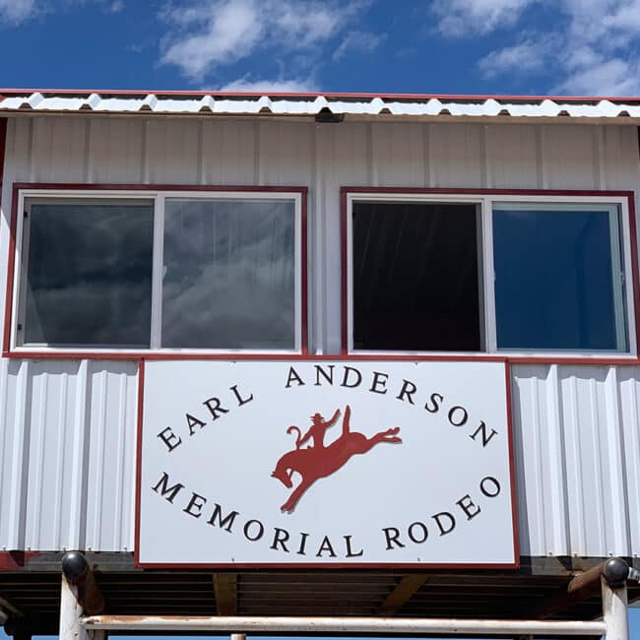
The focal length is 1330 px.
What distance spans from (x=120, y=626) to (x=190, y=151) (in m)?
3.60

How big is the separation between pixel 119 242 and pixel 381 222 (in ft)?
6.61

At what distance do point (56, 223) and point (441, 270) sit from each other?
2.98 metres

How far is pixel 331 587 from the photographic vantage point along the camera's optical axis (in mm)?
11023

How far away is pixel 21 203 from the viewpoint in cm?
996

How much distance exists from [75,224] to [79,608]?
9.57 feet

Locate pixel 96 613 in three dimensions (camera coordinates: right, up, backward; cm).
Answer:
(-158, -208, -938)

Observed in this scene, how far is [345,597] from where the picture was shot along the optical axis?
1167cm

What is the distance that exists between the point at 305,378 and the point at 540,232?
2228 millimetres

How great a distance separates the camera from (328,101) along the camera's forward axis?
9.70 meters

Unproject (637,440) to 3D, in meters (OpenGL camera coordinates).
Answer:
(2.29, -0.87, -9.59)

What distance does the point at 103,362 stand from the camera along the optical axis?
9.51m

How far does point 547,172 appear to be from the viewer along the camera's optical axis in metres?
10.2

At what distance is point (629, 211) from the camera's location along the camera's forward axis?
33.4 ft

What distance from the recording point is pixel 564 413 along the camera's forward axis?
9.58 meters

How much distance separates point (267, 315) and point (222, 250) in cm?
63

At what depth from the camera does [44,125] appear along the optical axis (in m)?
10.1

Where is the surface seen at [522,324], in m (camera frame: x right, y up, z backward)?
(1.52, -0.03, -9.98)
